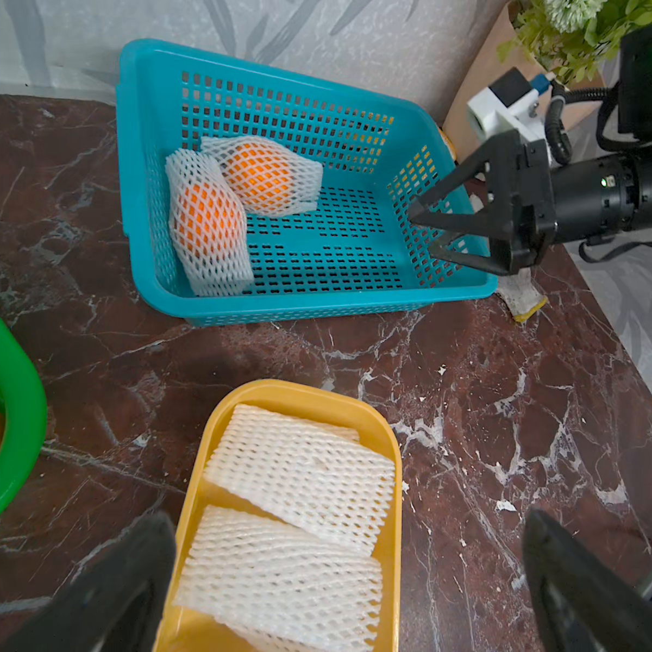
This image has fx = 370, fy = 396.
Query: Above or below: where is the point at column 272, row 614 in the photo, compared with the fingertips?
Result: Below.
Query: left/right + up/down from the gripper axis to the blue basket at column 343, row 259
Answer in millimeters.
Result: left 3, then down 50
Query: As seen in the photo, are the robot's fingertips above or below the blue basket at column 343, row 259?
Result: Below.
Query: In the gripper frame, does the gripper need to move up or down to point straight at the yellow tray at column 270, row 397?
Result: down
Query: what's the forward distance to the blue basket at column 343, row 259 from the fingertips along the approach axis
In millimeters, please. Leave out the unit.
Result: 381
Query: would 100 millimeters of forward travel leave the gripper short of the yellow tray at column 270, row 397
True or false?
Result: True.
